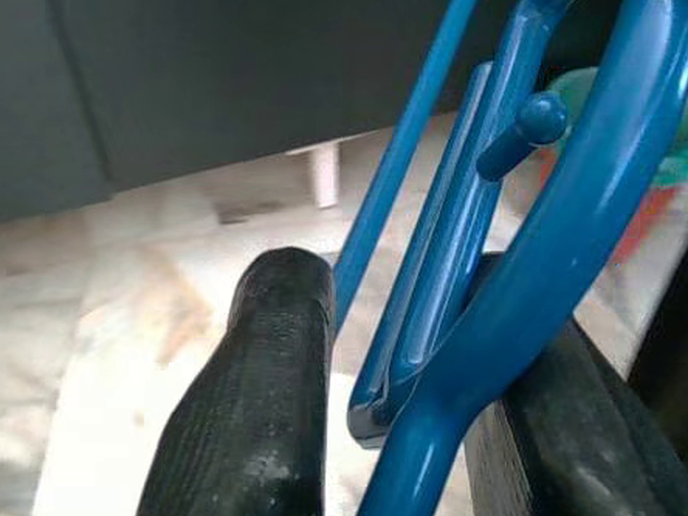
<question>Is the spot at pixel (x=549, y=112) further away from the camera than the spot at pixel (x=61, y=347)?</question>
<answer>No</answer>
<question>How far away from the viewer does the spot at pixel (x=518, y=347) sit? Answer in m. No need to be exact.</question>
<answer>0.06 m</answer>
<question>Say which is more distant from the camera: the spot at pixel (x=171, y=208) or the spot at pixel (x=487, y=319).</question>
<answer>The spot at pixel (x=171, y=208)</answer>
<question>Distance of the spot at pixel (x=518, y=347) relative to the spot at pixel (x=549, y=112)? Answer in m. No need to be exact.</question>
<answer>0.04 m</answer>
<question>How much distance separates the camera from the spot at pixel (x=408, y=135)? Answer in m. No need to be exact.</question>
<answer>0.18 m</answer>
